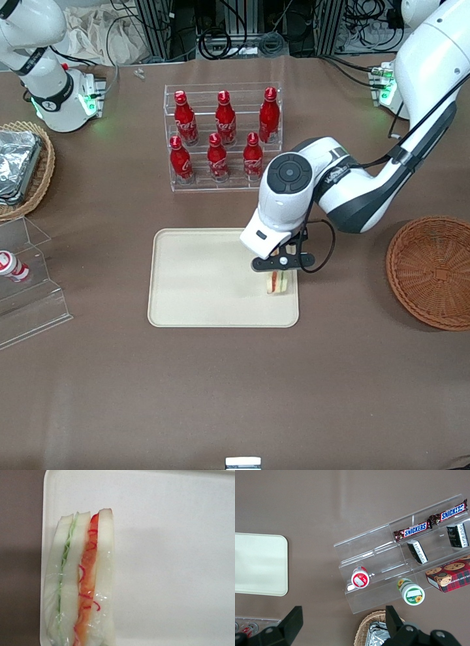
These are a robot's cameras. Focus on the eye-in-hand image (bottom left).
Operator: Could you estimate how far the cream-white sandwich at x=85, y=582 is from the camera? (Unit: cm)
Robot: roughly 15.1 centimetres
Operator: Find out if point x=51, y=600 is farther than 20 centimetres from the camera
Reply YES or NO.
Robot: NO
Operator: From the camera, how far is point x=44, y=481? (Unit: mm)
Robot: roughly 247 millimetres
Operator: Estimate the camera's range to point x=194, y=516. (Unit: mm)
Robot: roughly 275 millimetres
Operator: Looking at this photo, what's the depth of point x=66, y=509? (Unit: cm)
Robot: roughly 26.0 centimetres
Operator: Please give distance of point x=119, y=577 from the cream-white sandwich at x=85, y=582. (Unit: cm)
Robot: roughly 13.0 centimetres
